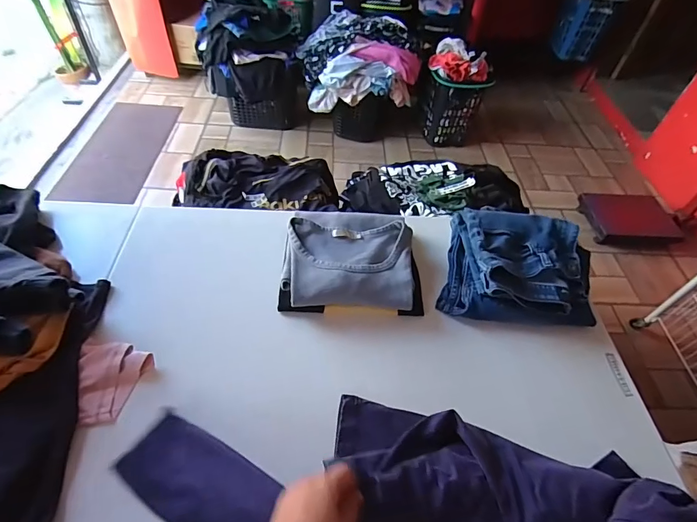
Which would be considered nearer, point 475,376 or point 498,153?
point 475,376

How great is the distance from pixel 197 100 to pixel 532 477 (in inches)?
101.67

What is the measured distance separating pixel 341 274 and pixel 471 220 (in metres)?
0.290

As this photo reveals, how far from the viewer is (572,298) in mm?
742

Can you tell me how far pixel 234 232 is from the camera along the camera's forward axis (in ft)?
2.803

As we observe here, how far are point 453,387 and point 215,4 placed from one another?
212.1 centimetres

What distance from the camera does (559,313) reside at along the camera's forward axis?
27.24 inches

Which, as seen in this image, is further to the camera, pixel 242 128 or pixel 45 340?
pixel 242 128

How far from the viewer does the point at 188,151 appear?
220.3 cm

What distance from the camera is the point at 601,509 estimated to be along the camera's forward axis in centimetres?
48.3

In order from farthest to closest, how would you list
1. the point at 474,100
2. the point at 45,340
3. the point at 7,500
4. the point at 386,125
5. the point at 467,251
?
the point at 386,125
the point at 474,100
the point at 467,251
the point at 45,340
the point at 7,500

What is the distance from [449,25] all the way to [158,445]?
272.4 centimetres

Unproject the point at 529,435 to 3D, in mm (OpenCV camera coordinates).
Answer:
(289, 279, 634)

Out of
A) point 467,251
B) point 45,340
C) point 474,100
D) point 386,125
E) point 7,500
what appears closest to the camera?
point 7,500

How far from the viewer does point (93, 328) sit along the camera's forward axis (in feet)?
2.120

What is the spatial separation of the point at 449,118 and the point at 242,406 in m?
2.070

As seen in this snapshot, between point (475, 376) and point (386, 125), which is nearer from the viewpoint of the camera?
point (475, 376)

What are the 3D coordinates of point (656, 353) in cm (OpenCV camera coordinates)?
(116.3, 34.8, 150.1)

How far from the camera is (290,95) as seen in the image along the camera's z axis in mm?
2187

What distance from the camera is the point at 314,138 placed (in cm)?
236.4

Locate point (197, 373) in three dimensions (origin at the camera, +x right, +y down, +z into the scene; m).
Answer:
(-0.234, 0.174, 0.619)

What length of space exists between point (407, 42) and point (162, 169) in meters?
1.417

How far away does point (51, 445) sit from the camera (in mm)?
526
